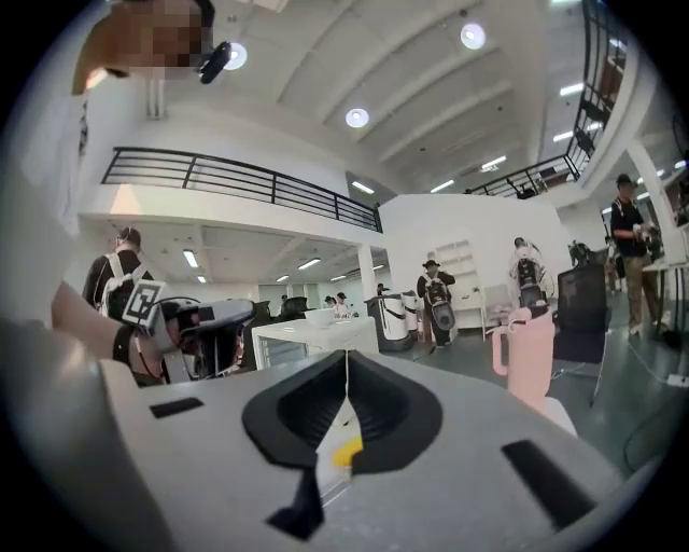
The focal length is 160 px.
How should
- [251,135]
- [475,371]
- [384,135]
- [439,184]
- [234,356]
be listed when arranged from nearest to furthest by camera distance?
[234,356] → [475,371] → [251,135] → [384,135] → [439,184]

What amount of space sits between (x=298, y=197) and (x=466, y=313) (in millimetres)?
4246

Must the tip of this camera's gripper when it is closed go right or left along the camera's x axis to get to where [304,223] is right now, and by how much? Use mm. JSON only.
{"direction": "left", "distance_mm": 771}

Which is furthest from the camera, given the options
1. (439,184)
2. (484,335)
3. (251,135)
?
(439,184)

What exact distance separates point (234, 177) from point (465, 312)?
5.154 meters

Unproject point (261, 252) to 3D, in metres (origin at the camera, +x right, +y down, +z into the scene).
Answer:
(-2.080, -0.453, 3.693)

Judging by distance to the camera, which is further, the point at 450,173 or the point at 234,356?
the point at 450,173

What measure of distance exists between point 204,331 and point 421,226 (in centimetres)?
411.2

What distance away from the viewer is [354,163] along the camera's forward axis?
4347 millimetres

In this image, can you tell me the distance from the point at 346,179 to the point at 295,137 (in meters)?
1.824

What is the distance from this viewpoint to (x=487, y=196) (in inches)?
99.86

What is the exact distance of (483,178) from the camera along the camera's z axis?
151.11 inches

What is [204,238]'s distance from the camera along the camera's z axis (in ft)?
8.322

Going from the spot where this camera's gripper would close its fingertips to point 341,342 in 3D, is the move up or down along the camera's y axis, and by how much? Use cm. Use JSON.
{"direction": "down", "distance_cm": 13.0}

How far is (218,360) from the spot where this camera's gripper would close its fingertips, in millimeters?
202

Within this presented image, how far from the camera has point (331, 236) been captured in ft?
10.707

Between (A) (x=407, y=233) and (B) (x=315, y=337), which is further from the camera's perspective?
(A) (x=407, y=233)

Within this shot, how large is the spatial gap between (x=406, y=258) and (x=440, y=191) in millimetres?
3385

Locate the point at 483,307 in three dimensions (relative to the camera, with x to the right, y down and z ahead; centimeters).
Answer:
(257.1, 68.1, 245.1)

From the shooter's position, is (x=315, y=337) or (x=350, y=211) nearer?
(x=315, y=337)

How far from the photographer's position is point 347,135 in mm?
3994

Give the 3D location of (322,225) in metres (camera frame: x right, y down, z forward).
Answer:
(-0.472, -0.911, 3.163)

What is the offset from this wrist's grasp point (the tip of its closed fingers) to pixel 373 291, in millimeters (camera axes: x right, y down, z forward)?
(630, 415, 3577)

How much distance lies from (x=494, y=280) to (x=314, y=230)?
11.750ft

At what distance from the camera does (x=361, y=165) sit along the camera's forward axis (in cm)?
450.7

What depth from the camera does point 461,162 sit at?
4.069 metres

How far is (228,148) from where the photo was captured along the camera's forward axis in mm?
2331
